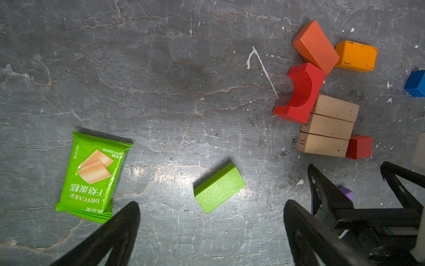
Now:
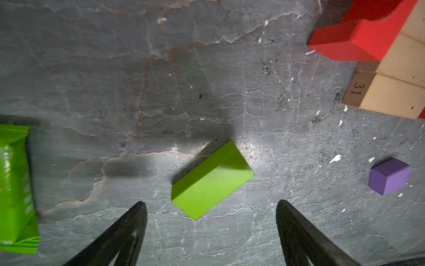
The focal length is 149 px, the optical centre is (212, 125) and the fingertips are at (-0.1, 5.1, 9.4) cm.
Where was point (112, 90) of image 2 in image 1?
[173, 128]
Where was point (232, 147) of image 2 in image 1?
[232, 165]
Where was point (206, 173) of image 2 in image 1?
[216, 180]
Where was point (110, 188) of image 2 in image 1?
[157, 186]
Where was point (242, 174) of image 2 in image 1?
[238, 183]
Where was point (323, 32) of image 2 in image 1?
[278, 108]
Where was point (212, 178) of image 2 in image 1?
[220, 184]
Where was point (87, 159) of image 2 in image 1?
[150, 165]
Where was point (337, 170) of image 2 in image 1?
[303, 191]
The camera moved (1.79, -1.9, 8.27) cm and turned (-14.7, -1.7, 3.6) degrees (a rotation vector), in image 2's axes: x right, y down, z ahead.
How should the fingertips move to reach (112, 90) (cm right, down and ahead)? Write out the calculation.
Same point in image 1: (173, 128)
Lens distortion: small
Corrected for the turn = (173, 128) rotated by (14.7, 1.7, -3.6) degrees = (176, 92)
Parallax in x = 176 - 112 = 64 px
Pixels from centre = 176 - 212 = -36 px
Depth = (focal length * move right - pixels from centre * move ahead) / parallax = (149 * 1.79 - (-36) * 8.27) / 64 = (266.71 - (-297.72)) / 64 = 564.43 / 64 = 8.8 cm
Right of the camera = (x - centre x) * depth / focal length = (112 - 212) * 8.8 / 149 = -5.9 cm
Down from the camera = (y - centre y) * depth / focal length = (90 - 125) * 8.8 / 149 = -2.1 cm
Offset = (right, down, depth) - fingertips = (-5.9, -2.1, 8.8) - (-0.1, 5.1, 9.4) = (-5.8, -7.2, -0.6) cm
Would the fingertips close on that exact spot? no
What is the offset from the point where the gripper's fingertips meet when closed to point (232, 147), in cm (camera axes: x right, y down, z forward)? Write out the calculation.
Same point in image 1: (232, 165)
Lens distortion: small, but non-square pixels can throw off triangulation
Estimated depth ≈ 11.1 cm
Right of the camera = (x - centre x) * depth / focal length = (232 - 212) * 11.1 / 149 = 1.5 cm
Down from the camera = (y - centre y) * depth / focal length = (147 - 125) * 11.1 / 149 = 1.6 cm
Offset = (right, down, depth) - fingertips = (1.5, 1.6, 11.1) - (-0.1, 5.1, 9.4) = (1.6, -3.5, 1.7) cm
Would the fingertips close on that exact spot? no
